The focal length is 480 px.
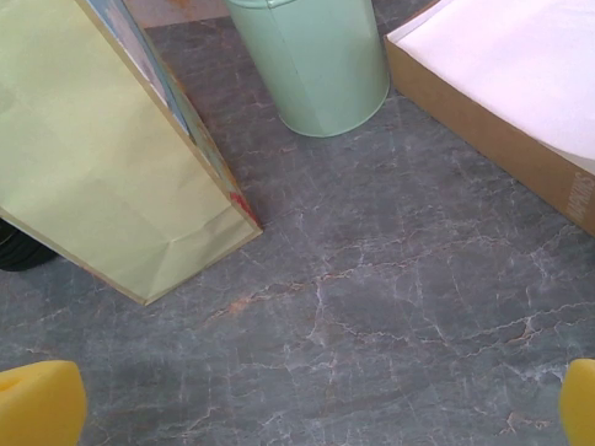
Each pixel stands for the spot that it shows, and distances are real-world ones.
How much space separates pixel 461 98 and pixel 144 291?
0.271 metres

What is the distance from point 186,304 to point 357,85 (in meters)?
0.216

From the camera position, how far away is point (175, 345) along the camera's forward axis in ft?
1.178

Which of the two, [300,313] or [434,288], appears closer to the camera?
[434,288]

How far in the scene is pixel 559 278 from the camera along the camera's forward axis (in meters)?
0.294

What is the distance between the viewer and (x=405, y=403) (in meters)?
0.289

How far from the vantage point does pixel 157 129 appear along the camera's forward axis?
0.271m

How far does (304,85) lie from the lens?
1.191 feet

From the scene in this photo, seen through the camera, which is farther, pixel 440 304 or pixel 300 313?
pixel 300 313

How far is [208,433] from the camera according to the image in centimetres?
32.0

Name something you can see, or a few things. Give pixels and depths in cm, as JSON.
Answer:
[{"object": "mint-green tin", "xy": [309, 33], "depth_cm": 32.2}]

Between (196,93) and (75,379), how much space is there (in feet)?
1.440

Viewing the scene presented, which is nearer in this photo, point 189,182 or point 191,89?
point 189,182

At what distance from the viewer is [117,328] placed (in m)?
0.383

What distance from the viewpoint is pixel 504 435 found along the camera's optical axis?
26.4 centimetres

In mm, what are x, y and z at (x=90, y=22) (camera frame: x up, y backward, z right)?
(90, -216, -93)

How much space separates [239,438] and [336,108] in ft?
0.818

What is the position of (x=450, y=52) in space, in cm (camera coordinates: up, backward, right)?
(12.8, -34.8, 11.4)
